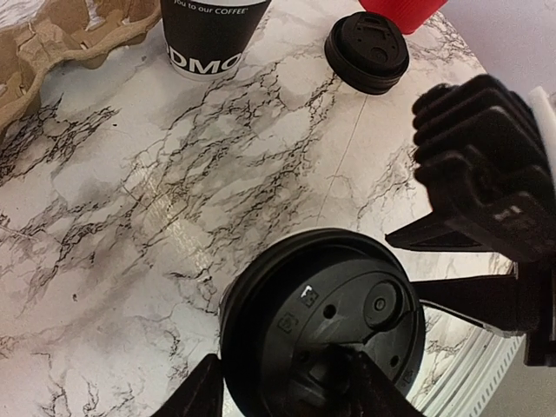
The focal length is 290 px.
### Which lateral side of the red cup, as seen in the photo, are the fingertips on?
left

### Direction check: does moving the round black lid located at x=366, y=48 to the brown cardboard carrier mean going left or right in the image?
left

### Along the gripper's pointing axis, does a displacement of 10 centimetres bring the fingertips beyond the plane level with the round black lid? True or false?
false

### would the brown cardboard carrier travel farther from the camera or closer to it on its way to the round black lid?
farther

### Depth check: is the red cup closer to or farther from the camera than the brown cardboard carrier is? Answer closer or farther.
farther

